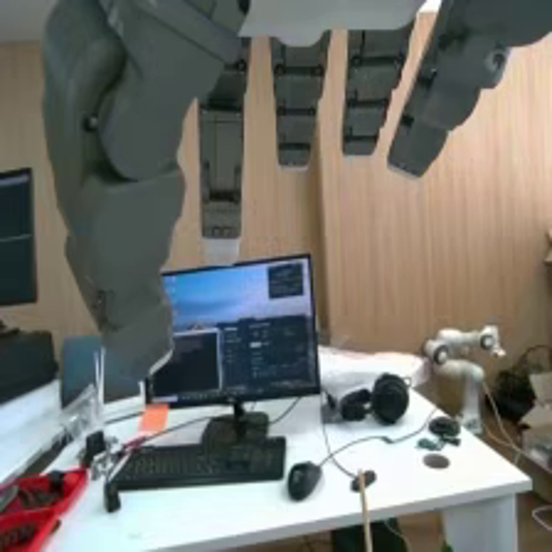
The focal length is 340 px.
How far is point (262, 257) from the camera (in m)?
2.786
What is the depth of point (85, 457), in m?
0.967
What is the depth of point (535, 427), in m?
1.935
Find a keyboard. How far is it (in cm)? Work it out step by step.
Pixel: (146, 469)
Endpoints: (121, 470), (283, 459)
Apparent size = √((283 − 121)² + (470 − 459)²) = 162 px
Real size ≈ 43.1 cm
Distance from the camera = focal length × real size ÷ apparent size = 340 × 43.1 ÷ 162 = 90.5 cm
